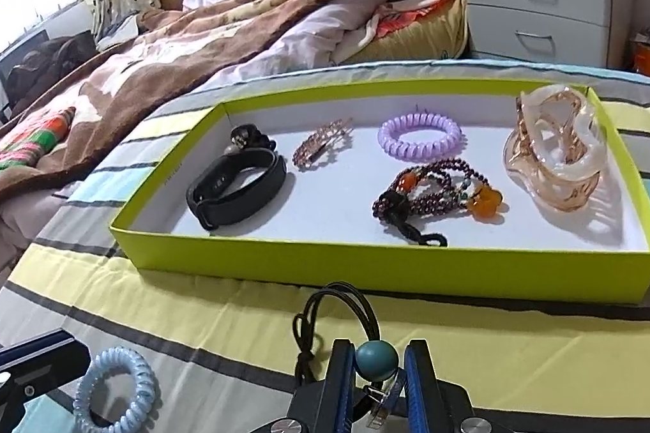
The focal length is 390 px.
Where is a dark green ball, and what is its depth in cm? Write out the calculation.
Location: (377, 360)
Edges: (375, 340), (378, 380)
Span in the image = sqrt((378 - 375)**2 + (380 - 340)**2) = 40 px
Physical span ~ 1.2 cm
Distance from the camera = focal length * physical span / span in the image = 390 * 1.2 / 40 = 11.7 cm
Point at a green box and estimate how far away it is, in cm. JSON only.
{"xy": [610, 276], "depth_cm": 13.4}
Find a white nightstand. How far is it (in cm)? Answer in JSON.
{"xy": [536, 2], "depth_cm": 74.4}
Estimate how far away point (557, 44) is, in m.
0.786
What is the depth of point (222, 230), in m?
0.218
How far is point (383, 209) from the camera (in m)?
0.188
